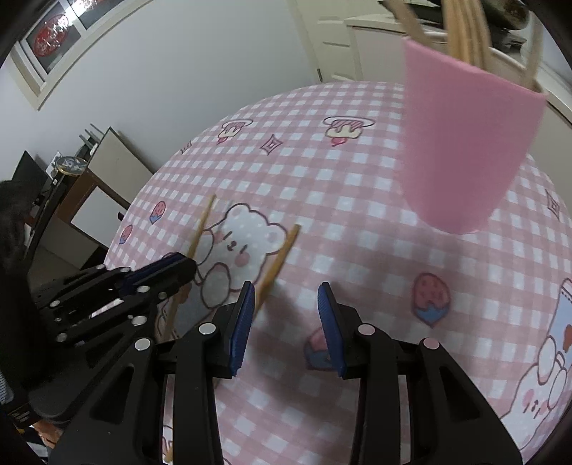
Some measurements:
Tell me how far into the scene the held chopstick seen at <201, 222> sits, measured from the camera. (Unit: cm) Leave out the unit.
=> 19.4
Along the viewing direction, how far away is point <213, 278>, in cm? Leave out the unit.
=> 16.0
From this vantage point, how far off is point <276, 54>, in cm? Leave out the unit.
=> 113.6
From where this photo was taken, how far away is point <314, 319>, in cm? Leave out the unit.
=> 12.3
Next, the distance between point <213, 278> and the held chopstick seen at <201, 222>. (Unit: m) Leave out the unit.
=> 0.060
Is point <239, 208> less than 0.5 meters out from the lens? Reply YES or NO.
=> YES.
